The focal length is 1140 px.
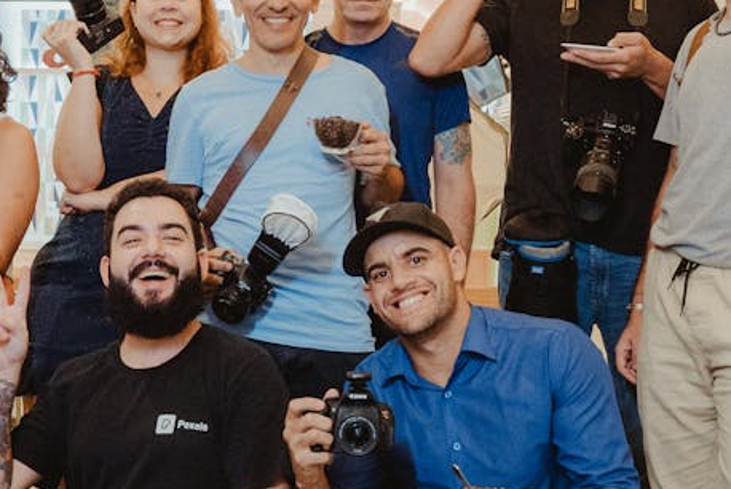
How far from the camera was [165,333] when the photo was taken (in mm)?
1920

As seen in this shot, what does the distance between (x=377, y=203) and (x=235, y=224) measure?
1.00 ft

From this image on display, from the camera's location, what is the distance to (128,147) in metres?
2.44

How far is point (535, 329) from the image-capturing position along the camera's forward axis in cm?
206

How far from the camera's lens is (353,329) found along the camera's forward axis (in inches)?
87.9

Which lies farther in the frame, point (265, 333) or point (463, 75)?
point (463, 75)

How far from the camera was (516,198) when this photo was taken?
2.58 metres

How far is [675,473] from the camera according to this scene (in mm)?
2354

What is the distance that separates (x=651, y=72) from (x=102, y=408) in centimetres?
135

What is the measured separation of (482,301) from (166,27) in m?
2.35

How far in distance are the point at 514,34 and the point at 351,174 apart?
580mm

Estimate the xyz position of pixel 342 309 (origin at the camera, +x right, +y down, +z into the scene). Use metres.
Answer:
(-0.05, 0.13, 2.22)

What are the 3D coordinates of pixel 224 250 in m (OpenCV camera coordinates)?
(-0.27, 0.01, 2.14)

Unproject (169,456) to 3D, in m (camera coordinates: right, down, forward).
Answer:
(-0.33, 0.36, 1.88)

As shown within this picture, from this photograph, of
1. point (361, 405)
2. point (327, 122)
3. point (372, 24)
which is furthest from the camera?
point (372, 24)

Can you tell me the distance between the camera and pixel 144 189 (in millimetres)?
1970

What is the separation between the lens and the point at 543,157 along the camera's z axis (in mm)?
2552

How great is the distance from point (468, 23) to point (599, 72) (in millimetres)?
307

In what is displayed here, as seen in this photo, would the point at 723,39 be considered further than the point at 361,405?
Yes

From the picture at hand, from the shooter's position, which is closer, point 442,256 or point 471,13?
point 442,256

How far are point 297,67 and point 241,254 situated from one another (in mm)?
393

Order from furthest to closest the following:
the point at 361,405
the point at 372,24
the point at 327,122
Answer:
1. the point at 372,24
2. the point at 327,122
3. the point at 361,405

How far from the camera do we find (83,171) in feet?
7.90
